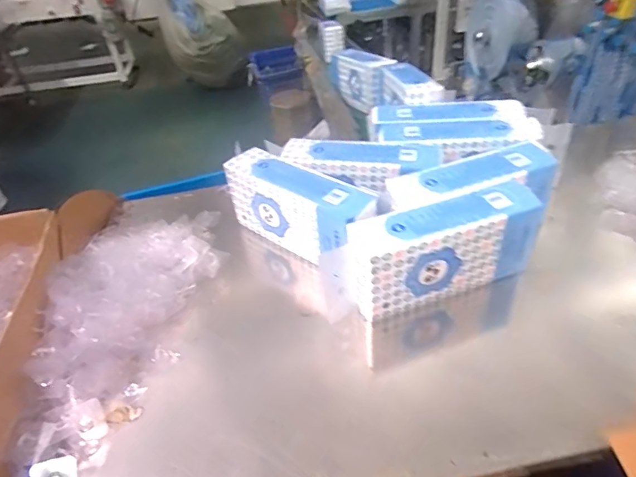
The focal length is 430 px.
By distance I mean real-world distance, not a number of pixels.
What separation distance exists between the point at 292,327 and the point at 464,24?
89.61 inches

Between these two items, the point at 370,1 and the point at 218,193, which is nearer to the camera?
the point at 218,193

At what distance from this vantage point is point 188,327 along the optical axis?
0.775 meters

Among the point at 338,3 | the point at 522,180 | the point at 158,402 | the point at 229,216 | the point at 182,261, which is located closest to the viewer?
the point at 158,402

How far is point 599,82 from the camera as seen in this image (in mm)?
1579

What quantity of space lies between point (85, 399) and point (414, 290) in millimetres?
540

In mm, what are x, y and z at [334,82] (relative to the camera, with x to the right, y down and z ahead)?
(59, -545, 1510)

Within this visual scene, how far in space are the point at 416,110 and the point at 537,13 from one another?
1.415 meters

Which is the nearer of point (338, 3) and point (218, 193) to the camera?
point (218, 193)

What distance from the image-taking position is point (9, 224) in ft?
2.887

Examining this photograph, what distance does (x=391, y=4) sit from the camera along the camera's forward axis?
8.274 feet

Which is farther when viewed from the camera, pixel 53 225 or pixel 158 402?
pixel 53 225

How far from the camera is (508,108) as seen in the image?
3.070ft

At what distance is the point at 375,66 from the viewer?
1262mm

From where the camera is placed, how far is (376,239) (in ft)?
2.274

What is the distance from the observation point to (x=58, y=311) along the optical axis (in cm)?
70.2

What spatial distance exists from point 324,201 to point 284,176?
133 mm

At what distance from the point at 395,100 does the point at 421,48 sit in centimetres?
180.3

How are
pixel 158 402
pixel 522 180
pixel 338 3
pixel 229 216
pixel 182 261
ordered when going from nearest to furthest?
1. pixel 158 402
2. pixel 522 180
3. pixel 182 261
4. pixel 229 216
5. pixel 338 3

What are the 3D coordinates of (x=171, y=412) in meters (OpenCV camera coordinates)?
(-0.229, 0.273, 0.681)

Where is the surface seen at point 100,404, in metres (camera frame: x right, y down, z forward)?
(-0.328, 0.250, 0.657)

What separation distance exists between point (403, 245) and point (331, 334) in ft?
0.653

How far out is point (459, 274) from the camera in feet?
2.450
